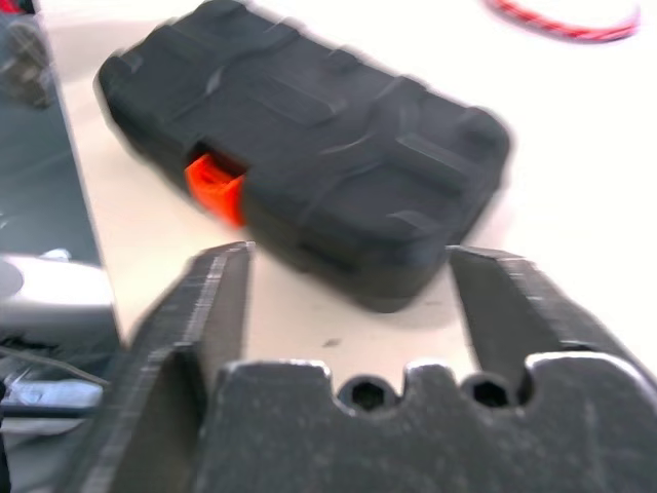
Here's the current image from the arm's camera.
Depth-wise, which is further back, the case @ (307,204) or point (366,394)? The case @ (307,204)
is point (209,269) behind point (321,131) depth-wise No
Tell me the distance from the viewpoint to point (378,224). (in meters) 0.172 m
